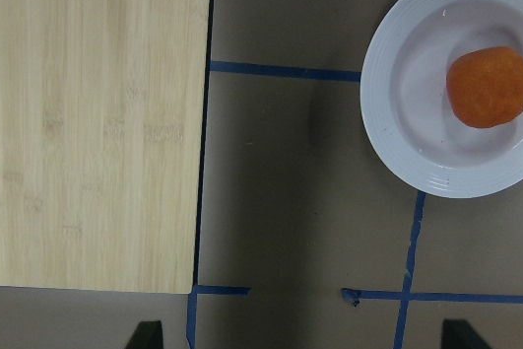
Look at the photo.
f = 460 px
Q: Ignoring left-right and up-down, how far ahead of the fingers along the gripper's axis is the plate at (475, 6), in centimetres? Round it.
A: 29
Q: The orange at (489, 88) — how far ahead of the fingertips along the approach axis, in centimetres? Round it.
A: 26
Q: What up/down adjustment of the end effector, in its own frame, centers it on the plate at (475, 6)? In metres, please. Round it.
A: 0.18 up
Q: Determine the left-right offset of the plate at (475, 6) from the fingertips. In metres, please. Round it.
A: 0.19 right
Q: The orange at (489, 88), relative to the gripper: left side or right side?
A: right
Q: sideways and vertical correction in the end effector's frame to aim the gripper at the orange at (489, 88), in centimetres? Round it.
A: 19 right, 10 up
